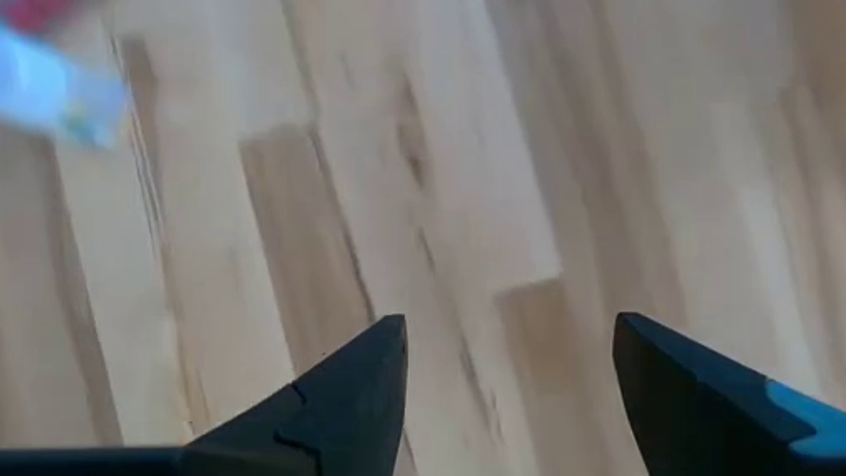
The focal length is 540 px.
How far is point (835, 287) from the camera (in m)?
0.24
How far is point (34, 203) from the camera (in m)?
0.26
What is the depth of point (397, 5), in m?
0.26
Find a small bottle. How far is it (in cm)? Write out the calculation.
Position in the image: (20, 83)
Opposite edges: (21, 127), (52, 50)
Size in pixels = √((52 - 21)² + (127 - 50)²) = 83 px
True size ≈ 3.2 cm
Distance from the camera = focal length · true size / size in pixels = 540 · 3.2 / 83 = 20.8 cm
